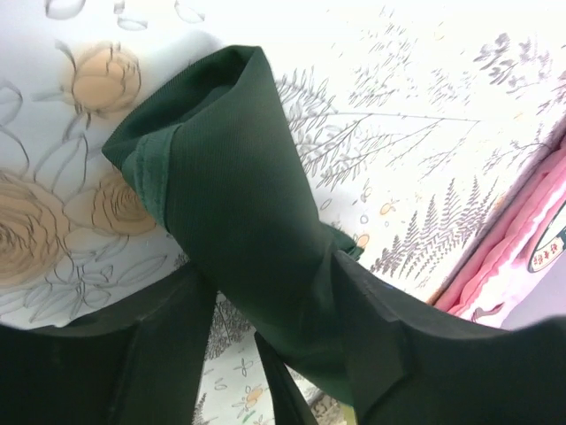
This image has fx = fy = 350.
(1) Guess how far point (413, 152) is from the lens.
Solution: 19.6 centimetres.
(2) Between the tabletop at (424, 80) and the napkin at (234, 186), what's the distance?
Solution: 12.0 centimetres.
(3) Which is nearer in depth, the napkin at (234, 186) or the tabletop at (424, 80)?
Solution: The napkin.
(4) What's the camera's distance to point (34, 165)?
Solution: 9.6 centimetres.
